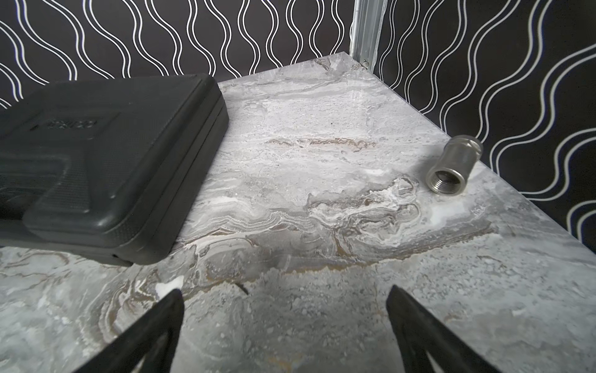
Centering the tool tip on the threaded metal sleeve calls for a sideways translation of thirteen centimetres to the right.
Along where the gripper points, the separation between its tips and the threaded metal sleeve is nine centimetres.
